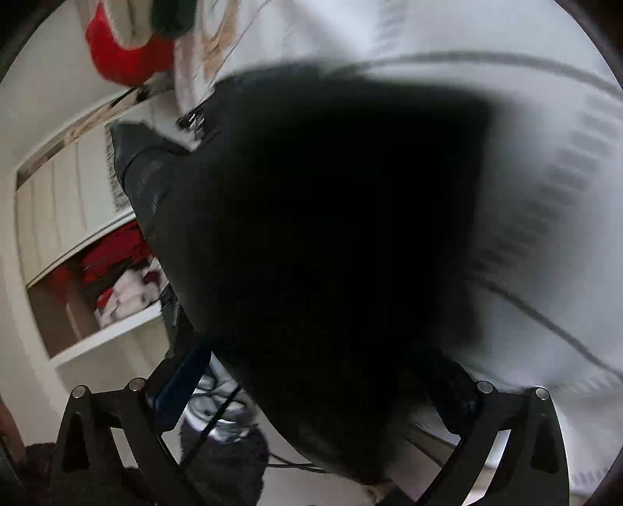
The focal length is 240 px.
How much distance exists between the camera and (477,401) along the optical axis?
0.163 ft

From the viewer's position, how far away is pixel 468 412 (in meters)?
0.048

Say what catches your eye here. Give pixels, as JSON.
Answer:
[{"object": "jacket", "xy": [331, 233]}]
